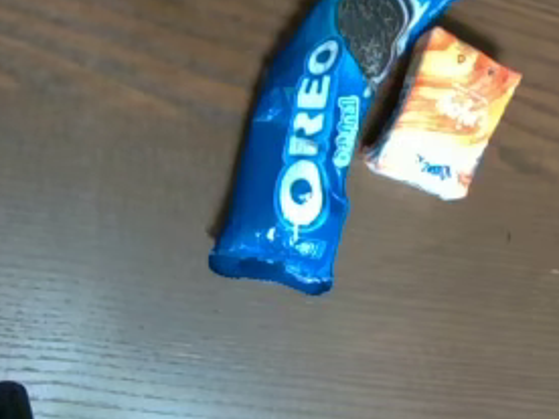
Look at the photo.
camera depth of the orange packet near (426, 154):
318 mm
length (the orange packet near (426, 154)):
70 mm
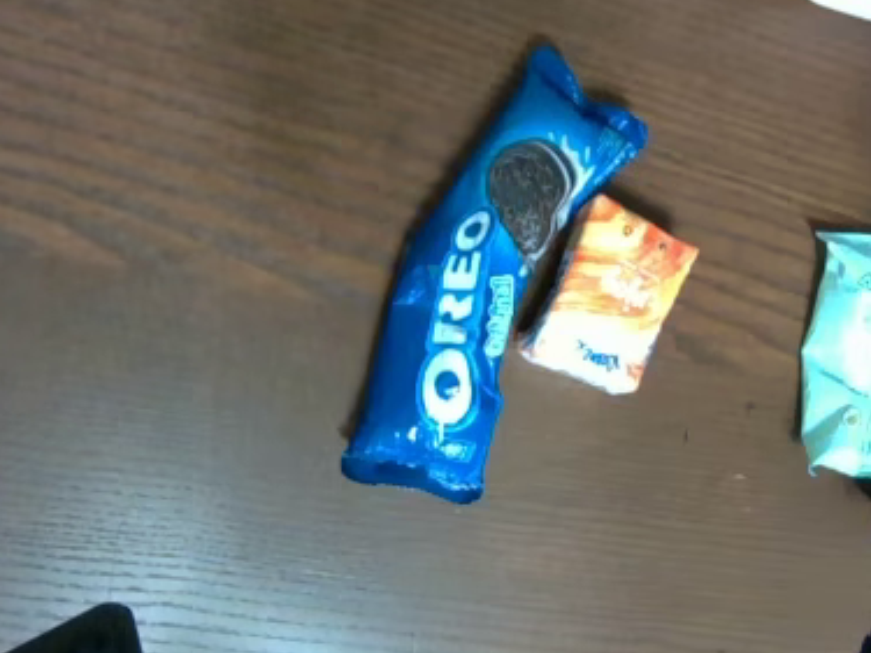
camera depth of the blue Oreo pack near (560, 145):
302 mm
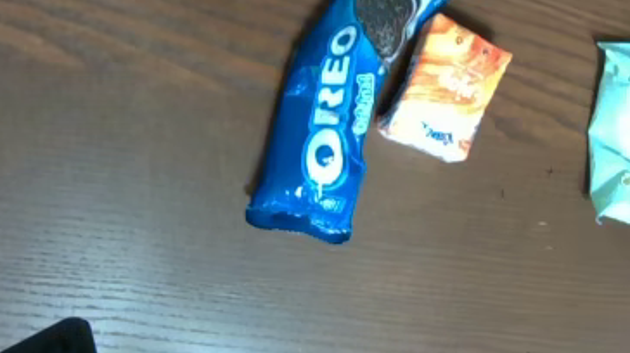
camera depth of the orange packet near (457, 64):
314 mm
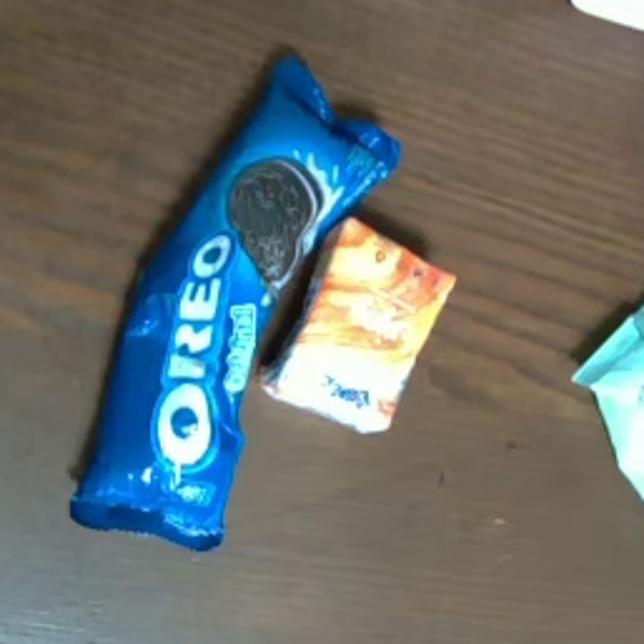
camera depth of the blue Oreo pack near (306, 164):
305 mm
